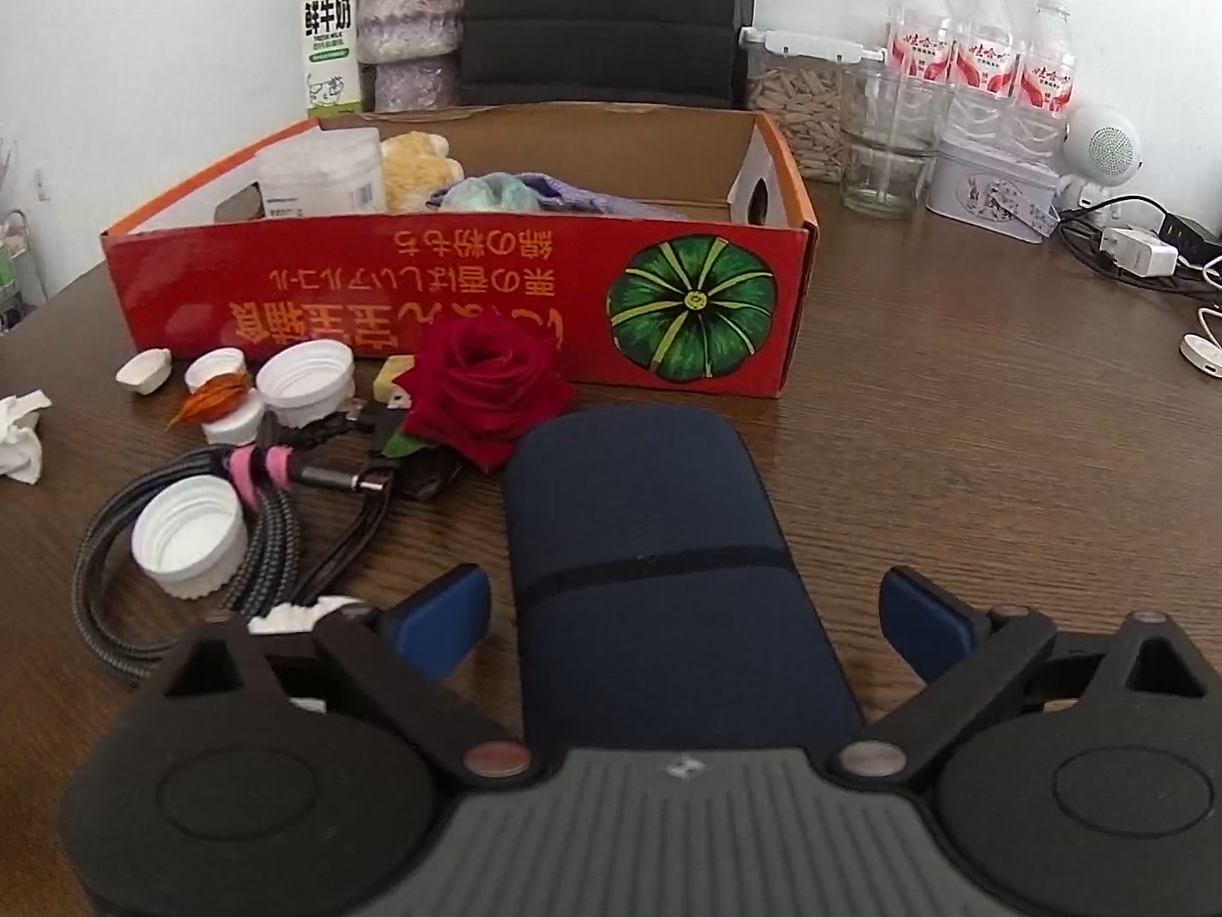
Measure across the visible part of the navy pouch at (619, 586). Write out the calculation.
Physical size ≈ 6.7 cm
Endpoints: (513, 596), (797, 571)
Size in the image = √((797 − 513)² + (596 − 571)²) = 285 px
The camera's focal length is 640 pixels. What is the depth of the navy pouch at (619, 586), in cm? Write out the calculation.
Depth = focal length × physical size / size in the image = 640 × 6.7 / 285 = 15.0 cm
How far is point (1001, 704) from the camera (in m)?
0.067
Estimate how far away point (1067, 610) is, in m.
0.173
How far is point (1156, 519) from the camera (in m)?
0.208
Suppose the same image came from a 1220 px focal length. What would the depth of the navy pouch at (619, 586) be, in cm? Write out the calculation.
Depth = focal length × physical size / size in the image = 1220 × 6.7 / 285 = 28.7 cm
